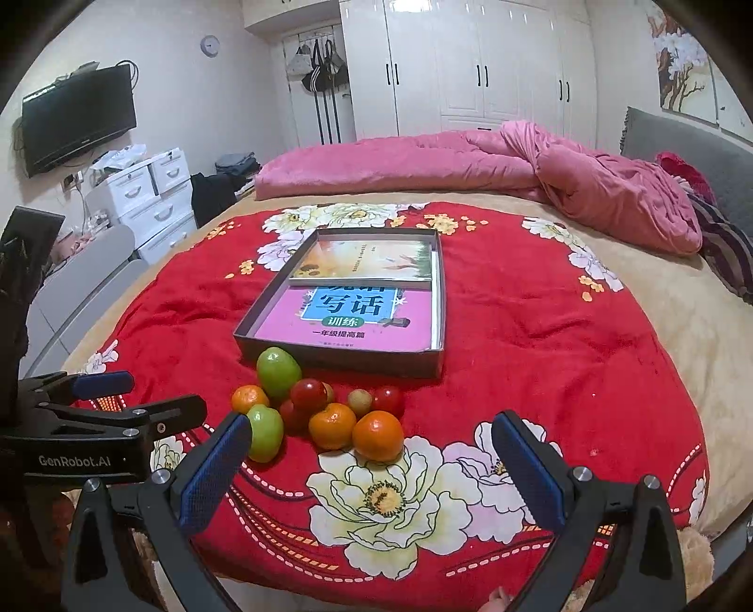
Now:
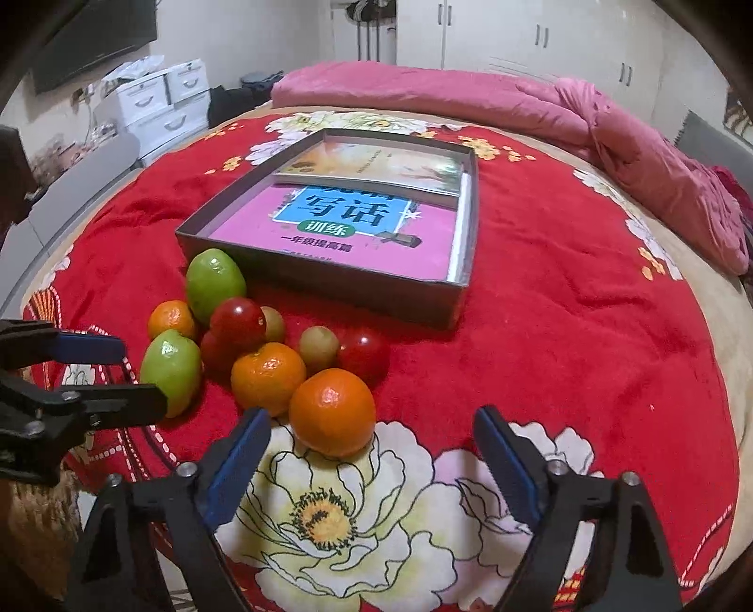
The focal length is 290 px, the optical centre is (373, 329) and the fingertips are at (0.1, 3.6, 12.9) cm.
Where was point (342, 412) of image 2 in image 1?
[386, 432]
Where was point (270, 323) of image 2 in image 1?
[326, 392]
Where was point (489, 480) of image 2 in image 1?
[478, 456]
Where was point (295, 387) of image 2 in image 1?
[352, 426]
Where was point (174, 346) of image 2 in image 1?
[264, 414]
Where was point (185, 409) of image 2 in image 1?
[276, 455]
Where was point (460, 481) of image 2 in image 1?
[459, 459]
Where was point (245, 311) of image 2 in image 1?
[314, 386]
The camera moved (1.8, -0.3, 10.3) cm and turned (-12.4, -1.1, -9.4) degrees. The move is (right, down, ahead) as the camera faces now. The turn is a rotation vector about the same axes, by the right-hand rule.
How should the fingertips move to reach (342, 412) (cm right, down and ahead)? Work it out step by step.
In image 1: (386, 432)
Lens distortion: too large to triangulate
Depth ~ 11.9 cm
Right of the camera = (x - centre x) * depth / focal length = (342 - 373) * 11.9 / 290 = -1.3 cm
Down from the camera = (y - centre y) * depth / focal length = (412 - 329) * 11.9 / 290 = 3.4 cm
Offset = (right, down, depth) - fingertips = (-1.3, 3.4, 11.9) - (0.1, 3.6, 12.9) = (-1.4, -0.2, -1.0) cm
Would the fingertips close on that exact spot? yes
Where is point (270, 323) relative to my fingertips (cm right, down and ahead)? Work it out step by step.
In image 1: (326, 392)
Lens distortion: small
Corrected for the turn = (326, 392) rotated by (12.4, 1.1, 9.4) degrees = (328, 321)
Parallax in x = 328 - 270 = 58 px
Pixels from centre = 328 - 373 = -45 px
Depth = (focal length * move right - pixels from centre * move ahead) / parallax = (290 * 1.8 - (-45) * 10.3) / 58 = (522 - (-463.5)) / 58 = 985.5 / 58 = 17.0 cm
Right of the camera ~ -6.3 cm
Down from the camera ~ -0.4 cm
Offset = (right, down, depth) - fingertips = (-6.3, -0.4, 17.0) - (0.1, 3.6, 12.9) = (-6.4, -4.0, 4.1) cm
Would the fingertips close on that exact spot? no
